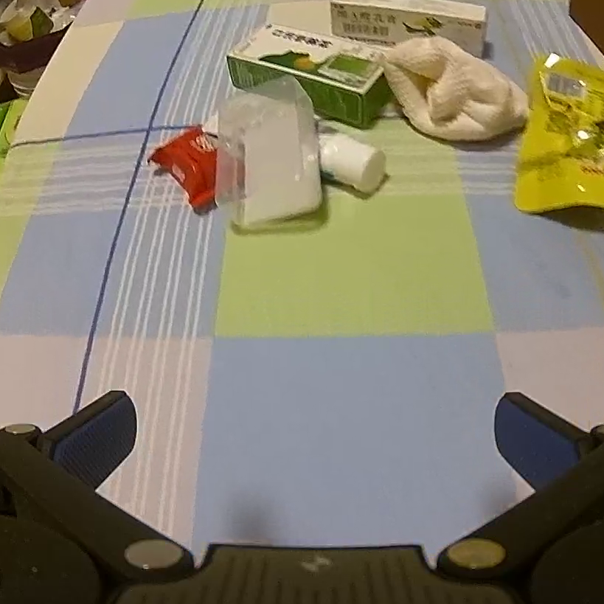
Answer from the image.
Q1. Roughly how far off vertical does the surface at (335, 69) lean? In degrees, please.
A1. 87 deg

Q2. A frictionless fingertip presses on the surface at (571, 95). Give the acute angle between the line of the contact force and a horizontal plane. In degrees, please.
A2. 68 deg

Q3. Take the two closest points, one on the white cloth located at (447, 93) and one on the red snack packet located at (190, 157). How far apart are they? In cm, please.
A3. 12cm

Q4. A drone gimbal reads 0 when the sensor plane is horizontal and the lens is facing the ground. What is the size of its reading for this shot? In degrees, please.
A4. 31 deg

